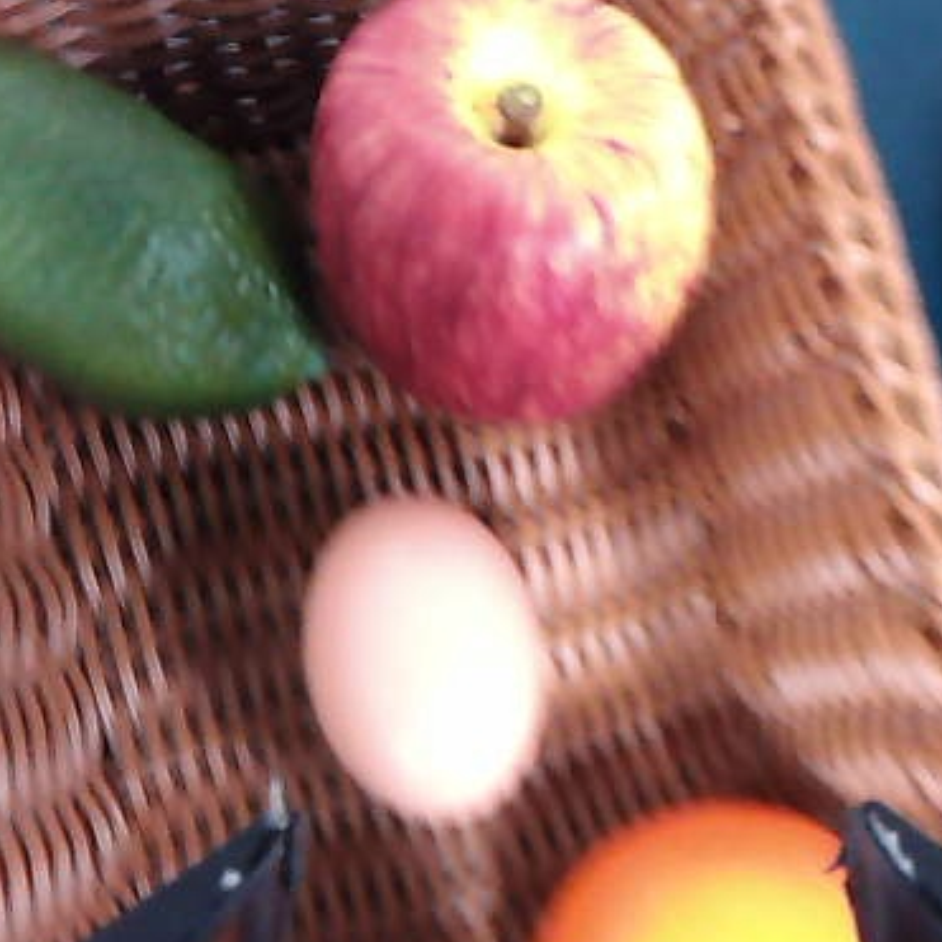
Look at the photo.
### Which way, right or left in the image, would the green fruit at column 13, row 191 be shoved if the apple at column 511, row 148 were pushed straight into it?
left

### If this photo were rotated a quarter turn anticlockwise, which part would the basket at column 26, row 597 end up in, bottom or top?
bottom

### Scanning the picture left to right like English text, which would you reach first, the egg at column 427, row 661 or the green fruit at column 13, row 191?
the green fruit

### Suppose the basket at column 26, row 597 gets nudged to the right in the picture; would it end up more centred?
yes

